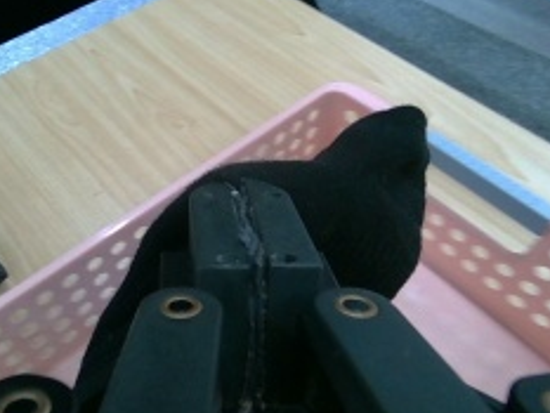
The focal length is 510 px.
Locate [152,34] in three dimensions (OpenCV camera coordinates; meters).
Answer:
(-0.120, -0.169, 0.485)

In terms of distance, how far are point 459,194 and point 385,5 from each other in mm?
1412

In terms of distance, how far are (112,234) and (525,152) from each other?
12.63 inches

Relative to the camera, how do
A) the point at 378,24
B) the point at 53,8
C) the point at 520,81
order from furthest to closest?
1. the point at 378,24
2. the point at 520,81
3. the point at 53,8

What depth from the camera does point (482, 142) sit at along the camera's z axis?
425 millimetres

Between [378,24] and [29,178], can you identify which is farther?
[378,24]

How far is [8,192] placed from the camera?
1.192ft

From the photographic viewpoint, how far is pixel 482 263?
322mm

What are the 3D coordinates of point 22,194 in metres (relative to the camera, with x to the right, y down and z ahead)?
(-0.190, -0.009, 0.362)

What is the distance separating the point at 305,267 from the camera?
0.255ft

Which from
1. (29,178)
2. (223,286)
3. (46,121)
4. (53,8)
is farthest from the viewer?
(53,8)

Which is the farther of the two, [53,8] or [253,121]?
[53,8]

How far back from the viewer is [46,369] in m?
0.28

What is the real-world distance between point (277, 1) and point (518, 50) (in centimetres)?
118.1

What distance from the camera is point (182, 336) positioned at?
0.208 feet

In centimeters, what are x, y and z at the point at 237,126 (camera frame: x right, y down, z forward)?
(-3.2, -6.6, 41.9)

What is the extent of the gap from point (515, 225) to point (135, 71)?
12.67 inches

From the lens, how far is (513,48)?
1.50 meters

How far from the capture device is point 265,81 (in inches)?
17.85

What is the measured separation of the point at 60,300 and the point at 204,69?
0.888 ft

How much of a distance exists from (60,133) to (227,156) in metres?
0.19

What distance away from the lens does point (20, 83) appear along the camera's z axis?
1.420 feet

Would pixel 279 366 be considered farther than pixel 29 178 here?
No
